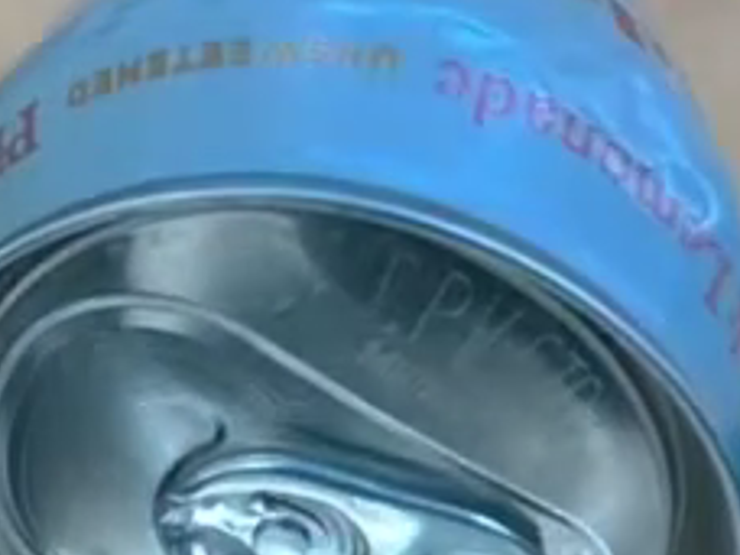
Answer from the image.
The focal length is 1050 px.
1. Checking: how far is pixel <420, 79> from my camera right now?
6.7 cm from the camera.
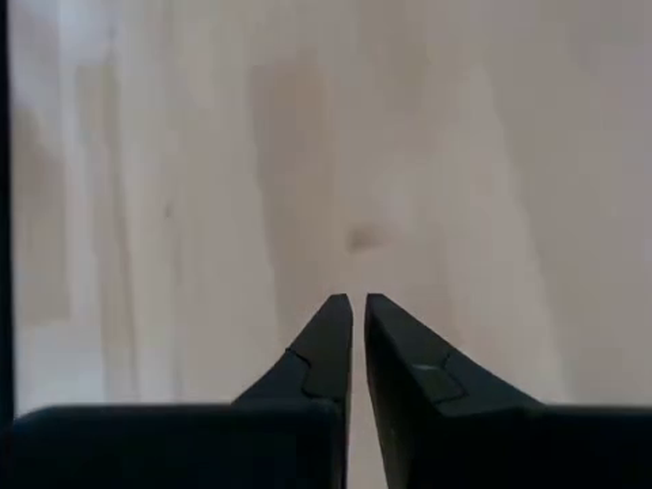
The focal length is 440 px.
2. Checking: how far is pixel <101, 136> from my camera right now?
30.0 cm from the camera.
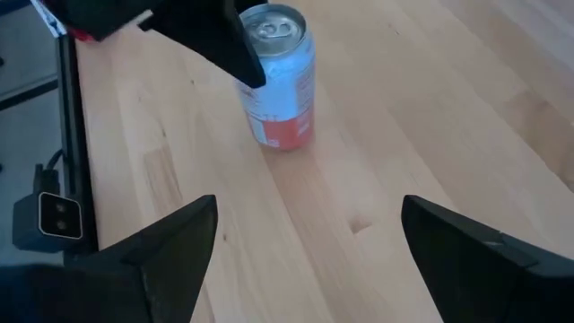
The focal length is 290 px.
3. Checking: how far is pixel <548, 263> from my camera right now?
6.0 cm from the camera.
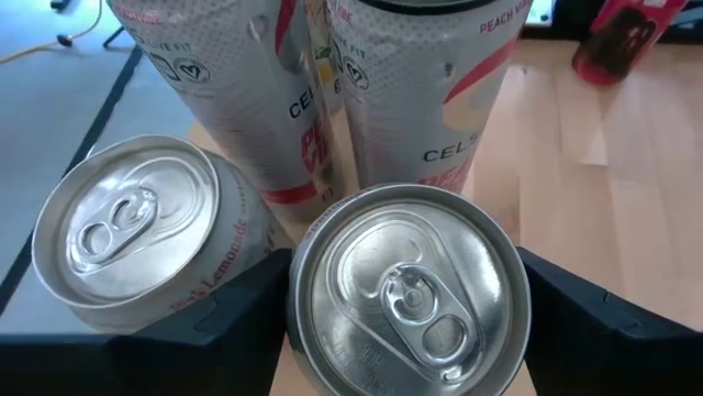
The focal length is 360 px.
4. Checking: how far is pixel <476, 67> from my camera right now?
9.2 cm from the camera.
